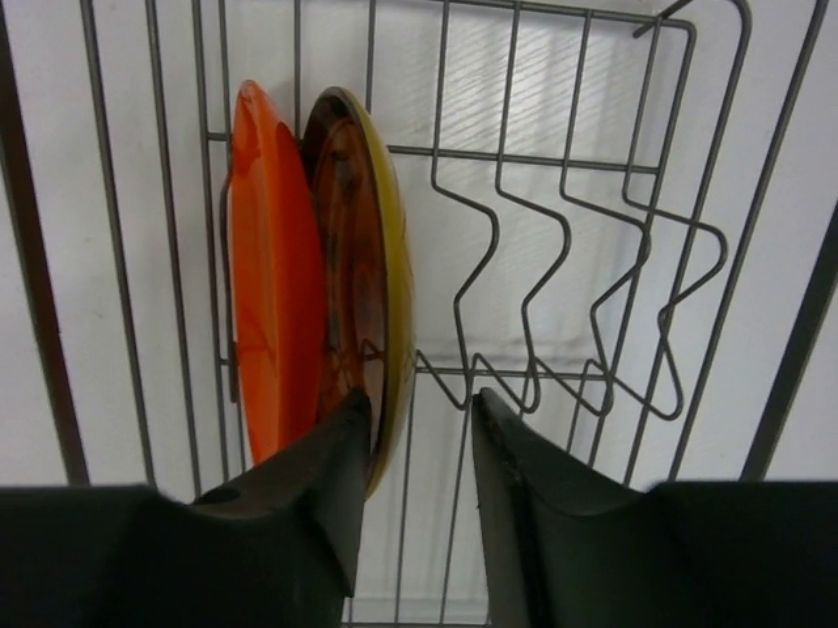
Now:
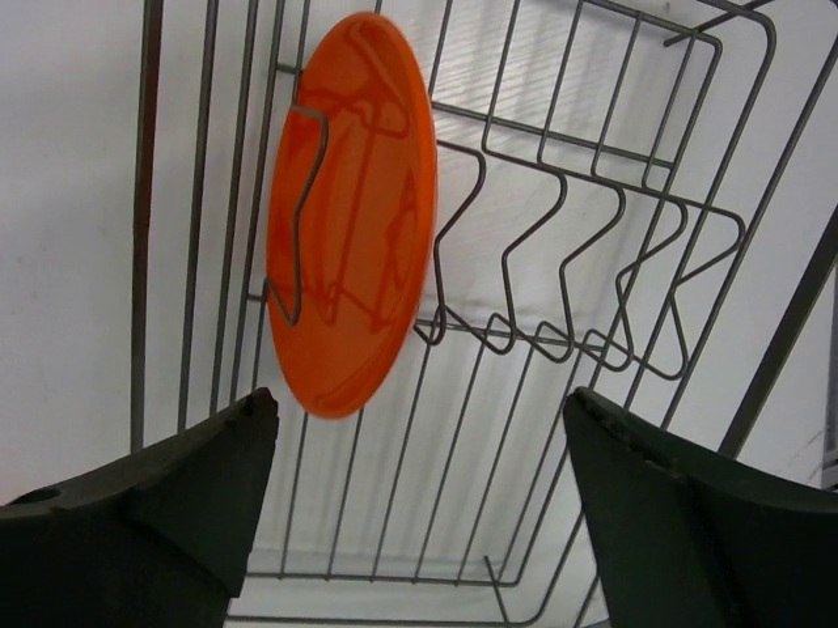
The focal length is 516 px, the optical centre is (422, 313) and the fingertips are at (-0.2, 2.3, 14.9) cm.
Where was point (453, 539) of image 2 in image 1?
[482, 579]
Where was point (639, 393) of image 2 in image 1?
[646, 436]
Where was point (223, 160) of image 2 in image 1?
[194, 232]
